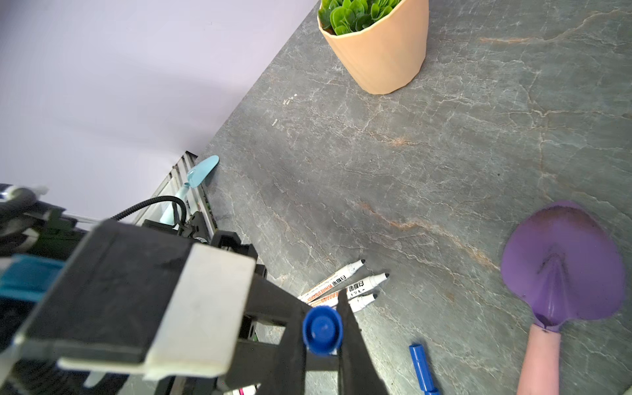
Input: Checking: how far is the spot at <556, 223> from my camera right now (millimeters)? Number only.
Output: 200
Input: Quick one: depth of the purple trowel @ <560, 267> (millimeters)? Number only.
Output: 181
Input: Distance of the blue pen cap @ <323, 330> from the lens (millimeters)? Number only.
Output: 69
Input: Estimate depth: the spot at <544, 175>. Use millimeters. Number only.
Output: 225
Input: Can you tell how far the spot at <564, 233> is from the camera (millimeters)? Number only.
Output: 192
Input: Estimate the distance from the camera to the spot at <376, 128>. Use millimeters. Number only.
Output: 342
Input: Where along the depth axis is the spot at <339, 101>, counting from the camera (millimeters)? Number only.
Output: 398
